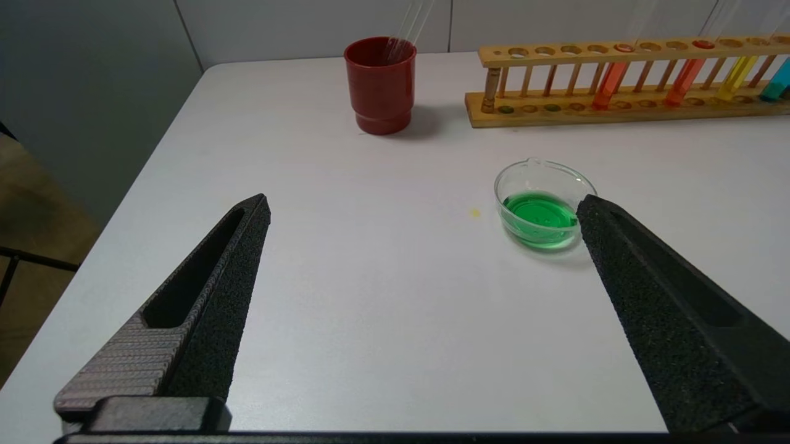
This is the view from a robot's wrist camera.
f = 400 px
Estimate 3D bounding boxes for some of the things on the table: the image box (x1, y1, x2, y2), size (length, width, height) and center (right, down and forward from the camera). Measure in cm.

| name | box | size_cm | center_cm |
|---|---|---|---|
| glass dish | [494, 157, 597, 250] | [9.0, 8.3, 3.8] | [13.2, -1.5, 37.1] |

